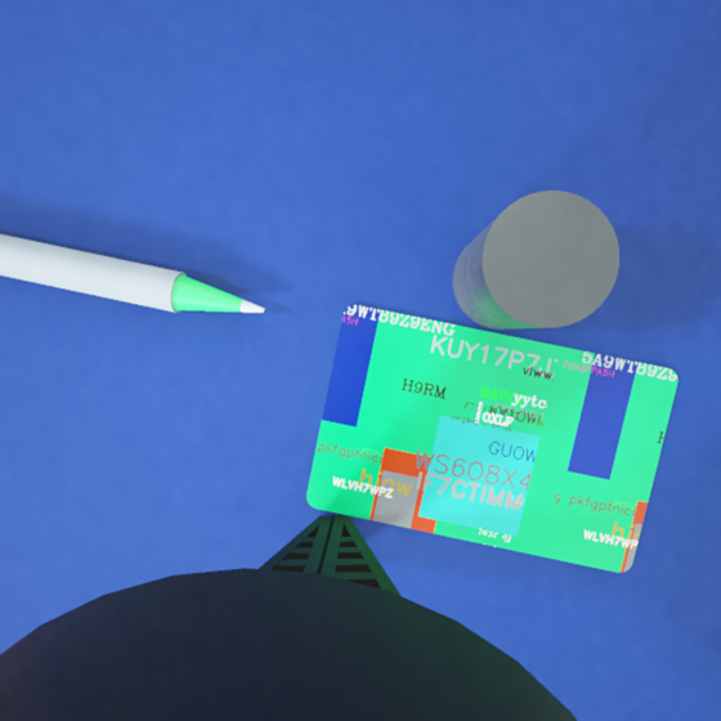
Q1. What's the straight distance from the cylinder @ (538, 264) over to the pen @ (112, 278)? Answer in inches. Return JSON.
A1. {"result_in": 3.7}

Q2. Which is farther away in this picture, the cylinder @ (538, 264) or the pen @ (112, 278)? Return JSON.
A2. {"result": "pen"}

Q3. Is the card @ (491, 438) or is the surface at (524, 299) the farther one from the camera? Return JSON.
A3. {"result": "card @ (491, 438)"}

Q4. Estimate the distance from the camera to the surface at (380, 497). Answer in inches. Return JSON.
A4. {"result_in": 4.8}

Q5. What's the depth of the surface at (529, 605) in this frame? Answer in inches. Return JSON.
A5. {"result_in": 4.8}

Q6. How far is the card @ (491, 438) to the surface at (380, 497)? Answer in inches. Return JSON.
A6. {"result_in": 1.3}

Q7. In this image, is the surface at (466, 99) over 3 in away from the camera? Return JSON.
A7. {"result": true}

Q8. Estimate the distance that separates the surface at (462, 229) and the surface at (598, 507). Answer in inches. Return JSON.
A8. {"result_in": 3.1}

